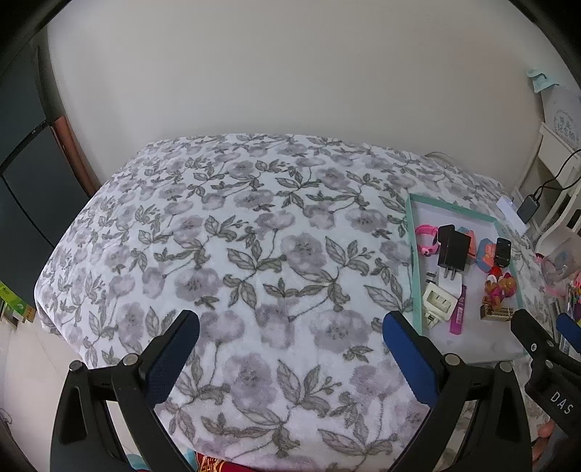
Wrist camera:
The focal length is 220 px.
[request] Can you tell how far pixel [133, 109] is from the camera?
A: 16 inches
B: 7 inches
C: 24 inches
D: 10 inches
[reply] C: 24 inches
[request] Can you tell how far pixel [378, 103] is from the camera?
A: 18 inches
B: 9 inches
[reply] A: 18 inches
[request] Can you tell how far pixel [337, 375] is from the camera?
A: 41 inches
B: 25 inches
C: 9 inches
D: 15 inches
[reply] C: 9 inches
